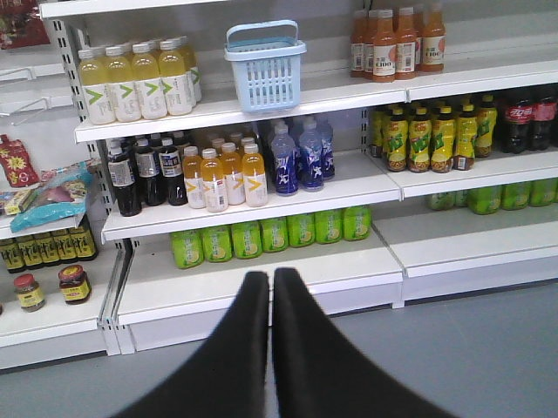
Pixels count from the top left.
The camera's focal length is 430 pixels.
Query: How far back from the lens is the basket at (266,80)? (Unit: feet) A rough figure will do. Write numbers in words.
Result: Three feet.
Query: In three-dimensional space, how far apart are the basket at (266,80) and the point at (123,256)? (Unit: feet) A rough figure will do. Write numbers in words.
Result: Three feet.
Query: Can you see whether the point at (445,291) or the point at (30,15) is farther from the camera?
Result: The point at (445,291).
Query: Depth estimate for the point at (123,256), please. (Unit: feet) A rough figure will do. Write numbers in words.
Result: Five feet.
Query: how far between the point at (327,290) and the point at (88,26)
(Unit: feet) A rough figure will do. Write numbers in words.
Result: Four feet.
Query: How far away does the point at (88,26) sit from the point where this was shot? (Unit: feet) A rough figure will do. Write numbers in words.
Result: Four feet.
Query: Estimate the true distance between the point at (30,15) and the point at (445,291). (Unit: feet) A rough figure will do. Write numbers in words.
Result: Five feet.
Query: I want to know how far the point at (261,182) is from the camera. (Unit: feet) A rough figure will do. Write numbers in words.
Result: Four feet.
